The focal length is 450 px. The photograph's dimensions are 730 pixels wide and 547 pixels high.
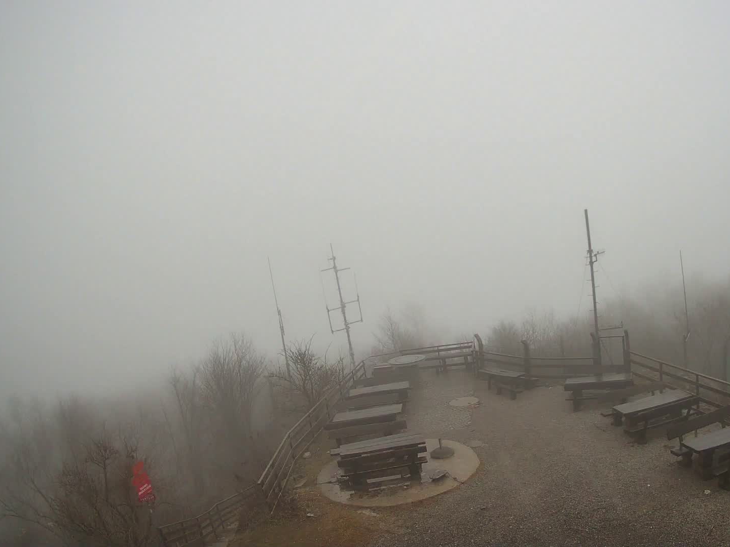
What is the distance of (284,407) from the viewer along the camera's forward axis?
107ft

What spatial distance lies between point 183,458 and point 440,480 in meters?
44.6

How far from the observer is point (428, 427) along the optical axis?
14679mm

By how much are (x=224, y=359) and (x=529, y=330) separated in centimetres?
2939

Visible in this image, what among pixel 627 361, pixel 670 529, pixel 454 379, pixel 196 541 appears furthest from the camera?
pixel 454 379

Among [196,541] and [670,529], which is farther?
[196,541]

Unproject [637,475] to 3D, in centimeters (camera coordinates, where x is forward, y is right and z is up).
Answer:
(938, 590, -438)

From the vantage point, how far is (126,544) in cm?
1701

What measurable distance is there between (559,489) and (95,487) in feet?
55.5

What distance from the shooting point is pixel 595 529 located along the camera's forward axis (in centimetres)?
781

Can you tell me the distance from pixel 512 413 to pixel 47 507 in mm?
59799

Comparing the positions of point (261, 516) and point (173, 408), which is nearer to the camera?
point (261, 516)

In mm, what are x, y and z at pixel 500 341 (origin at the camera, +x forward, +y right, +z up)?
(42471, 13032, -6514)

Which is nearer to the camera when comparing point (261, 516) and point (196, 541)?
point (261, 516)

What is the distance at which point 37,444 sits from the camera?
5851 cm

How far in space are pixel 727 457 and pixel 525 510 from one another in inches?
169

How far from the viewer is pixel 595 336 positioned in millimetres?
16887

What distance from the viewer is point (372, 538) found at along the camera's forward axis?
8.65m

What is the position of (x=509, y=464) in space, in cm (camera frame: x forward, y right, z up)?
(1103, 362, -476)

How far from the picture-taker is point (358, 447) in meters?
11.3

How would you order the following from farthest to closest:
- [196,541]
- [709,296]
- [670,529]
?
[709,296]
[196,541]
[670,529]

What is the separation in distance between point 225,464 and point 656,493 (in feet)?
132

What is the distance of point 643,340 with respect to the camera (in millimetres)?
43948
